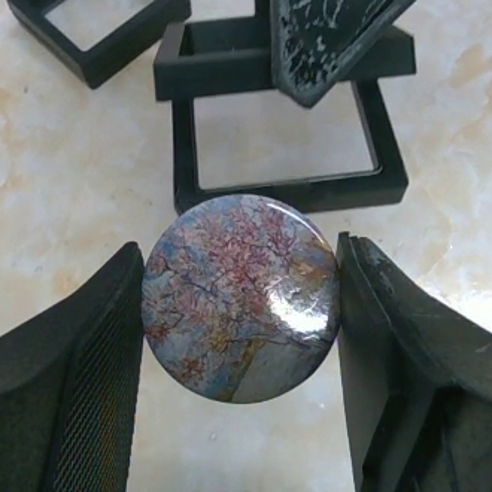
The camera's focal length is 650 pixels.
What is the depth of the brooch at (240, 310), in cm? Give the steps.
Physical span ≈ 4.3 cm
Edges: (240, 196), (240, 403)
Span in pixels = 403 - 196 = 207 px
Depth = focal length * physical span / span in pixels = 650 * 4.3 / 207 = 13.5 cm
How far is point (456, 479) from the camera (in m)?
0.066
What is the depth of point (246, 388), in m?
0.130
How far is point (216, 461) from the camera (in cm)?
23.6
